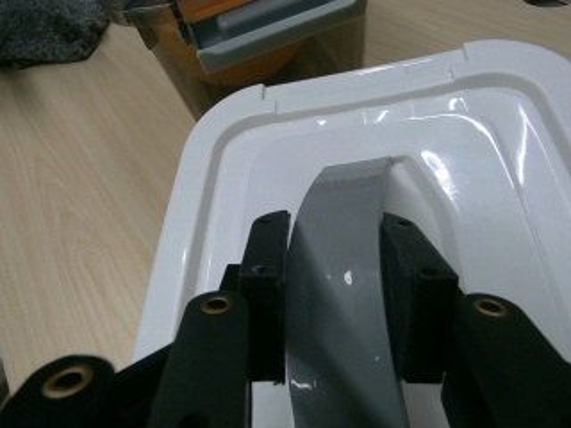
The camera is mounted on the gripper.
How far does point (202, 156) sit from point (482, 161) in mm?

116 millimeters

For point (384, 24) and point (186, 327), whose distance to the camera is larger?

Point (384, 24)

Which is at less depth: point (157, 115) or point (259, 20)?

Point (259, 20)

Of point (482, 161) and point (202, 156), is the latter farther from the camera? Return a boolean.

True

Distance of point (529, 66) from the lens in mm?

150 millimeters

